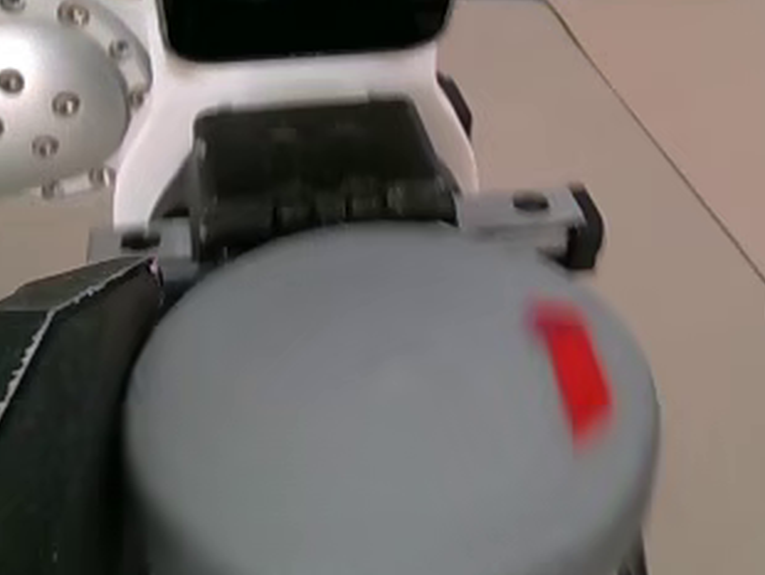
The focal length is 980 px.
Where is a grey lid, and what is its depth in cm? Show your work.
Pixel: (391, 440)
Opposite edges: (127, 444), (655, 444)
Size in the image = 655 - 127 = 528 px
Physical size ≈ 4.3 cm
Distance from the camera = focal length * physical size / size in the image = 980 * 4.3 / 528 = 8.0 cm
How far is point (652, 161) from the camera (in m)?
0.523
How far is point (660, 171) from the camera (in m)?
0.516
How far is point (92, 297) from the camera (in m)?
0.081
